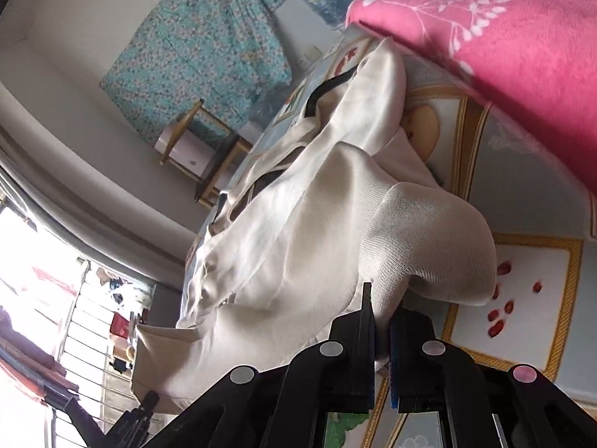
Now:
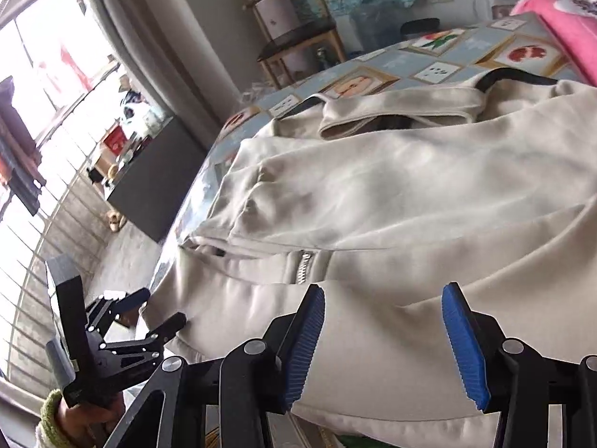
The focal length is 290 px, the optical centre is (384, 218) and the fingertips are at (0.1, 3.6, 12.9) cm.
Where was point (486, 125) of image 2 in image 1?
[317, 140]
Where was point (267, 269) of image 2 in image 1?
[209, 323]
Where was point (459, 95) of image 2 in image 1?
[297, 131]
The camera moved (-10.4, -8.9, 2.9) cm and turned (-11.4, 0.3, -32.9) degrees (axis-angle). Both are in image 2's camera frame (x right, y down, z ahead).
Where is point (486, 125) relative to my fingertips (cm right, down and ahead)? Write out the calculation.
In image 1: (317, 140)
Lens distortion: too large to triangulate
Estimated depth: about 27.2 cm
Right of the camera: about 10.4 cm
Down from the camera: about -9.4 cm
From the fingertips = (right, down, depth) - fingertips = (10.4, -9.4, 27.2) - (0.1, 3.6, 12.9) = (10.3, -13.0, 14.3) cm
Between the fingers? no
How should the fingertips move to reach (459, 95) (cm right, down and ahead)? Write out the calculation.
In image 1: (297, 131)
Lens distortion: too large to triangulate
Estimated depth: about 30.0 cm
Right of the camera: about 8.5 cm
Down from the camera: about -13.8 cm
From the fingertips = (right, down, depth) - fingertips = (8.5, -13.8, 30.0) - (0.1, 3.6, 12.9) = (8.4, -17.4, 17.1) cm
Between the fingers? no
